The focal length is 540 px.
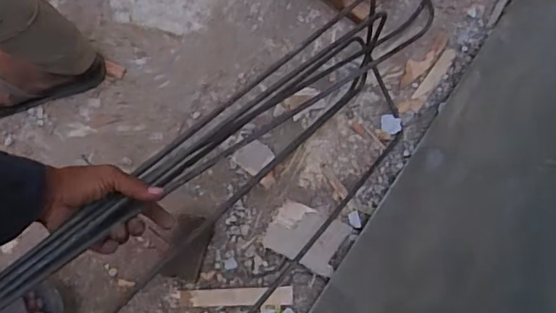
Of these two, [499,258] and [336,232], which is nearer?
[336,232]

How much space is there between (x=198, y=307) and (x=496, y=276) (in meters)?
0.564

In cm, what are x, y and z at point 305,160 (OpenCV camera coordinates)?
(4.9, 0.8, 95.4)

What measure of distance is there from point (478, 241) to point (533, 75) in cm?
35.8

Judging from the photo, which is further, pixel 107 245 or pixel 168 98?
pixel 168 98

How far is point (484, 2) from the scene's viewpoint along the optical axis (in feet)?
3.445

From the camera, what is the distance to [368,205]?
0.930 meters

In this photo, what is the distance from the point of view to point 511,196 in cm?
100.7

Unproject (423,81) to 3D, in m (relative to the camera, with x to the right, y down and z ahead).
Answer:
(0.269, -0.139, 0.993)

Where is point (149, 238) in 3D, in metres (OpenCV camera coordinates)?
(-0.215, 0.138, 0.900)

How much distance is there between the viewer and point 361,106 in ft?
3.229

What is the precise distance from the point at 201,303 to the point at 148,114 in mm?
346

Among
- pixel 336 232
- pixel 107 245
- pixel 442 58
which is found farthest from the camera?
pixel 442 58

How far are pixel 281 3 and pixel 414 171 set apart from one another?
1.334ft

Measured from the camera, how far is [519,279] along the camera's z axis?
0.999 metres

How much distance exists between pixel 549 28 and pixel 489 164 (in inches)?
12.82

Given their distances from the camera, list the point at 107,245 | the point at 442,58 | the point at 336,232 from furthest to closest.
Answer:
1. the point at 442,58
2. the point at 336,232
3. the point at 107,245

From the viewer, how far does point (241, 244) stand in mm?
903

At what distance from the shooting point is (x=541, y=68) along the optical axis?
1.094 metres

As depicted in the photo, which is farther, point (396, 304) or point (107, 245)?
point (396, 304)

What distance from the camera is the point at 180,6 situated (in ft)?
3.407

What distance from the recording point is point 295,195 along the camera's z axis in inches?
36.83

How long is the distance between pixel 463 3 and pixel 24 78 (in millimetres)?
820
